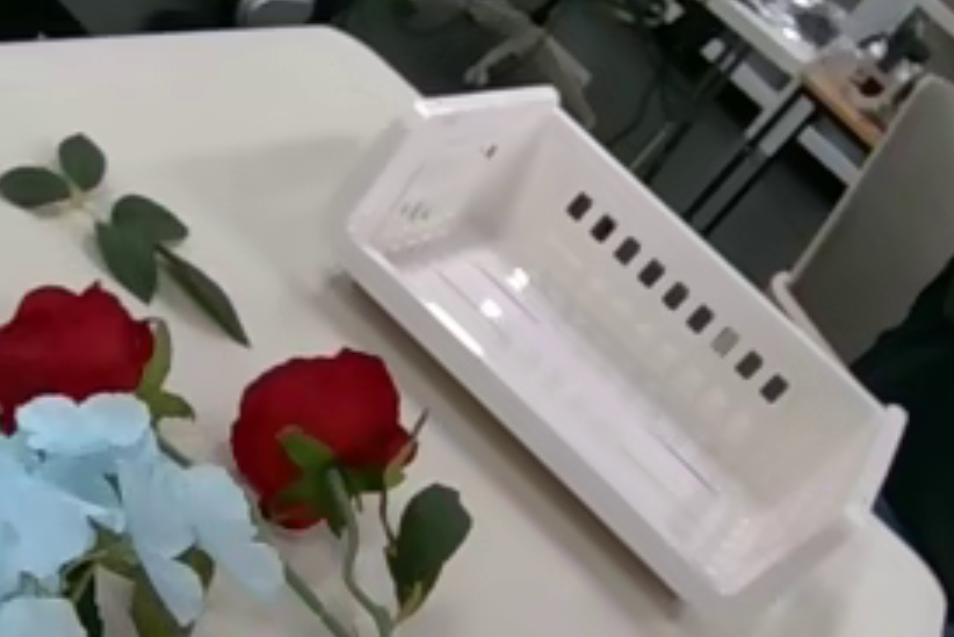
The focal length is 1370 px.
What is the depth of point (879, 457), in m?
0.879
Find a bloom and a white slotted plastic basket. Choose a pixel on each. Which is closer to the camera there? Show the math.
Bloom: pixel (353, 409), depth ≈ 64.9 cm
White slotted plastic basket: pixel (673, 402), depth ≈ 103.3 cm
Depths: 64.9 < 103.3
Closer: bloom
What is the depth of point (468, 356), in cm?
83.3
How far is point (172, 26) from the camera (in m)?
2.529
